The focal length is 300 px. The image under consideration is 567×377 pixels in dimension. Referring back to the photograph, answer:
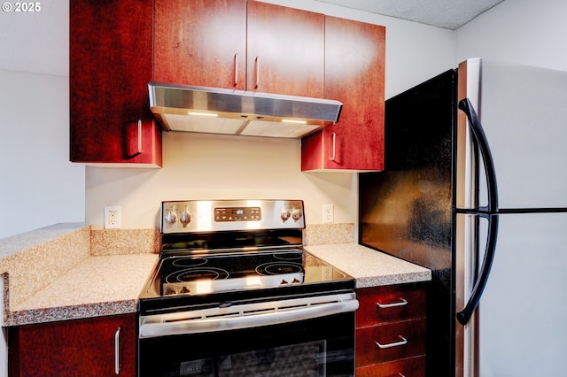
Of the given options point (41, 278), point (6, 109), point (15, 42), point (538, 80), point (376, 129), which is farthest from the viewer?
point (6, 109)

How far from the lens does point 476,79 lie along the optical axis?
119 cm

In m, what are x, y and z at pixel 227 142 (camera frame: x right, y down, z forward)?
(-0.33, -0.27, 1.74)

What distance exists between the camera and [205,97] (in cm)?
116

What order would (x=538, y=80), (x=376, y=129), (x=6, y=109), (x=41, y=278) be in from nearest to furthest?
(x=41, y=278) < (x=538, y=80) < (x=376, y=129) < (x=6, y=109)

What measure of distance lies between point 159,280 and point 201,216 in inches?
18.4

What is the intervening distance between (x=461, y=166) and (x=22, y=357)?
5.48ft

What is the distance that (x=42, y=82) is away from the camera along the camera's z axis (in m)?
3.39

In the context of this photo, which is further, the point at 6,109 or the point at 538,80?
the point at 6,109

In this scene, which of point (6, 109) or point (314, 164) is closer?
point (314, 164)

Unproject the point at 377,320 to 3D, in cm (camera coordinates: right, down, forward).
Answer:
(41, 57, 129)

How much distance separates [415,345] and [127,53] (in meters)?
1.80

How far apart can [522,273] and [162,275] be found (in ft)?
5.02

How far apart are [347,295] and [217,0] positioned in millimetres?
1402

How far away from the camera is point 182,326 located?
99 centimetres

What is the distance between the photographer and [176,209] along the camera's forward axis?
1.58 m

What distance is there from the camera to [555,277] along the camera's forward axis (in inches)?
52.3

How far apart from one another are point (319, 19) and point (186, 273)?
137 cm

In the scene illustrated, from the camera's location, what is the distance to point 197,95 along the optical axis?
115 centimetres

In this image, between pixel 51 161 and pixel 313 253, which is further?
pixel 51 161

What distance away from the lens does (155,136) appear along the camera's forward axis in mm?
1366

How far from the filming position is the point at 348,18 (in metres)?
1.96

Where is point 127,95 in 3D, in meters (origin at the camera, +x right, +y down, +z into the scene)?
(-0.67, -0.40, 1.27)
